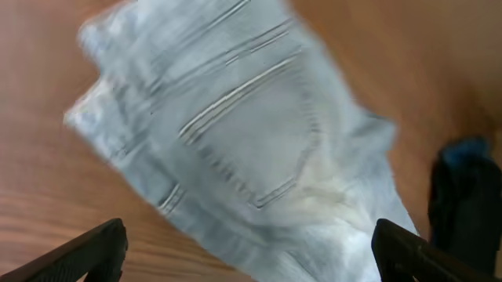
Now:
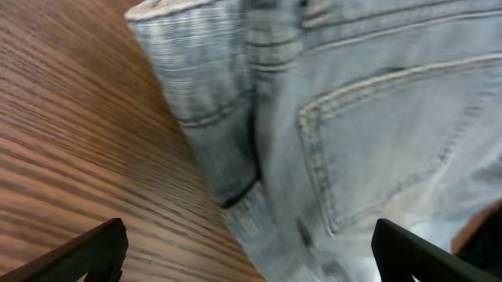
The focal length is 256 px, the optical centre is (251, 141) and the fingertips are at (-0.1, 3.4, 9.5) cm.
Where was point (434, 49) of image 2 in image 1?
[248, 68]
